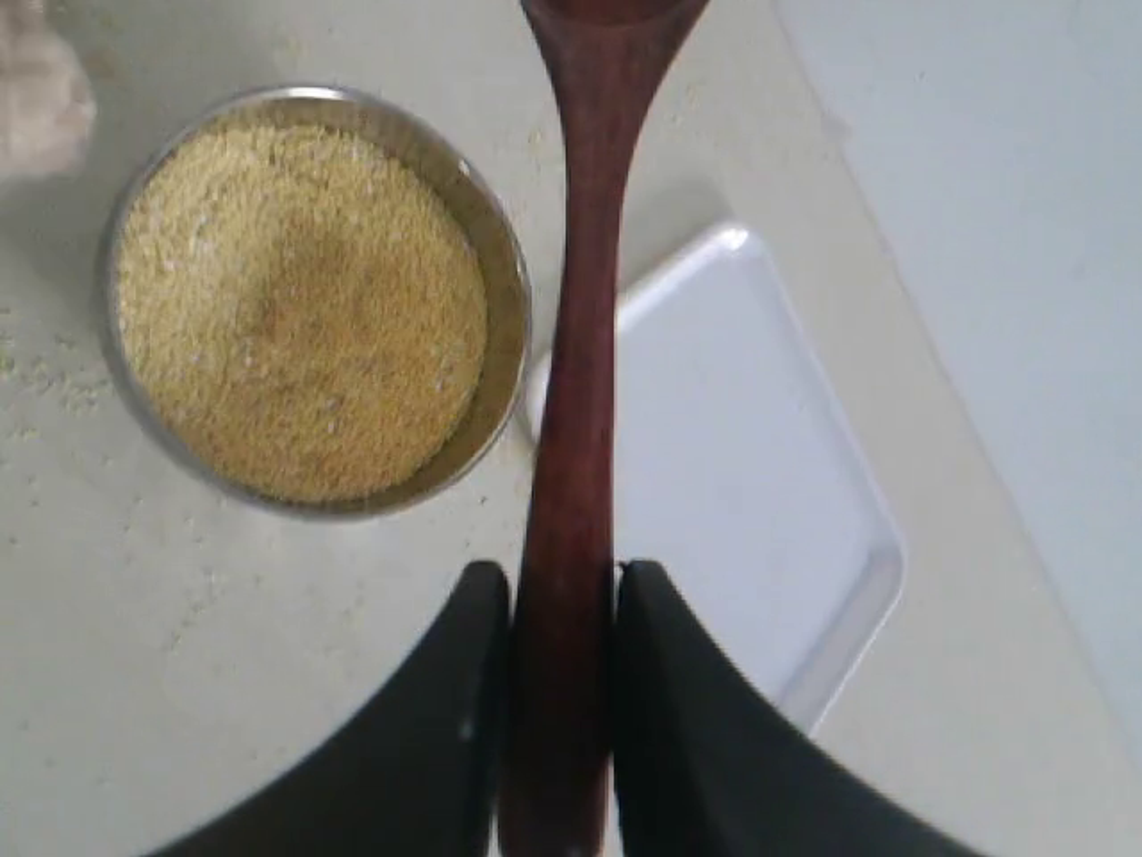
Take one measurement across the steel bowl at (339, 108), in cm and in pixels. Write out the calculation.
True size ~ 13.7 cm
Edge pixels: (100, 301), (529, 301)
Apparent size = 529 - 100 = 429 px
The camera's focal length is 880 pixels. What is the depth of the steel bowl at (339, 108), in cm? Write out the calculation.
Depth = focal length * true size / apparent size = 880 * 13.7 / 429 = 28.1 cm
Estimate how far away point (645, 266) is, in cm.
44.9
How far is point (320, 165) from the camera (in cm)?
29.8
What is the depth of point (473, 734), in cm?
7.6
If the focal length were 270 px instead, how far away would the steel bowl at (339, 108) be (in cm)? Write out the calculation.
Depth = focal length * true size / apparent size = 270 * 13.7 / 429 = 8.6 cm
